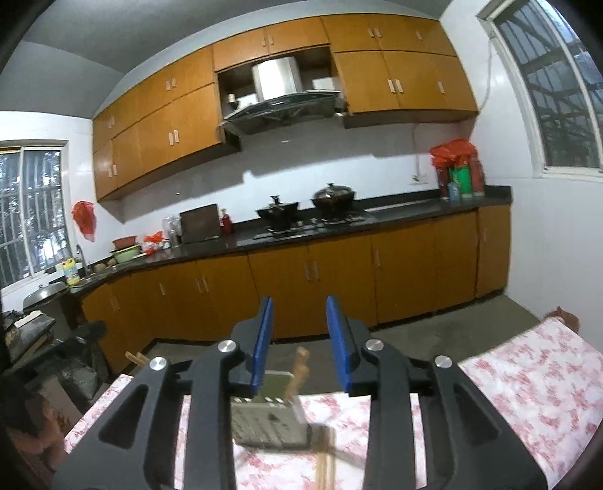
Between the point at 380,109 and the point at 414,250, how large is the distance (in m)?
0.968

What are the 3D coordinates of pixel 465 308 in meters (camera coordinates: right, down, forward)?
(1.246, 0.466, 1.371)

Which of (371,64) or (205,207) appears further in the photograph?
(205,207)

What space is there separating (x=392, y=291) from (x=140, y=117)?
96.85 inches

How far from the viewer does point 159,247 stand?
1.964 m

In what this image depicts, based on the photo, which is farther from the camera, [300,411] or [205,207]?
[205,207]

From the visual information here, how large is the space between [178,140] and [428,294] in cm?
213.3

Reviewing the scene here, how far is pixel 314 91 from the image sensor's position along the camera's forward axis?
4.099ft

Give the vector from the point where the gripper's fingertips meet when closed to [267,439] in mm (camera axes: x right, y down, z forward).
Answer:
(-51, 259, 131)

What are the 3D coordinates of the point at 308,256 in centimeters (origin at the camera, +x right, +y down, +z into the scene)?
(4.8, 6.2, 137.6)

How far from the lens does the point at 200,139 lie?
146.3 centimetres

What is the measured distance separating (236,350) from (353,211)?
1.749 m

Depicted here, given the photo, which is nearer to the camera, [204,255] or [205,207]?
[204,255]

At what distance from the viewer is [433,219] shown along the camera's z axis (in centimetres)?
125.2

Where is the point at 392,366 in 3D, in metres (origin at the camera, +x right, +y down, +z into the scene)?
(0.033, 0.043, 0.070)

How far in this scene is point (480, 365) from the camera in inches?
12.43

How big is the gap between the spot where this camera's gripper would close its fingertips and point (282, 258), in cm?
127.0

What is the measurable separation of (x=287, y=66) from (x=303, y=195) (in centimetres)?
106.0

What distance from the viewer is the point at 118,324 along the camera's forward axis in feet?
4.316

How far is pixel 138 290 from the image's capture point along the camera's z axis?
5.199 ft

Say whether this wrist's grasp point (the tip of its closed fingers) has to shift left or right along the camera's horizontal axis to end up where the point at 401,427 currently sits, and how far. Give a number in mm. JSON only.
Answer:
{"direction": "right", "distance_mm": 28}

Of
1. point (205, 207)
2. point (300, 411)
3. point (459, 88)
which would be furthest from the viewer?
point (205, 207)

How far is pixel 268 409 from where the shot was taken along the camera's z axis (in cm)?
23.1

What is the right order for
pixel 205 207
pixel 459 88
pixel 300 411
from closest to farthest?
1. pixel 300 411
2. pixel 459 88
3. pixel 205 207

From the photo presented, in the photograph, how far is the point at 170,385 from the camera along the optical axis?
6.4 centimetres

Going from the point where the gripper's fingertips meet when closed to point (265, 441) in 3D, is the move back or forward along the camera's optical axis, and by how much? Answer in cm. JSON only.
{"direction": "forward", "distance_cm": 13.4}

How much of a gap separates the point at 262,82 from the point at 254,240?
1175 millimetres
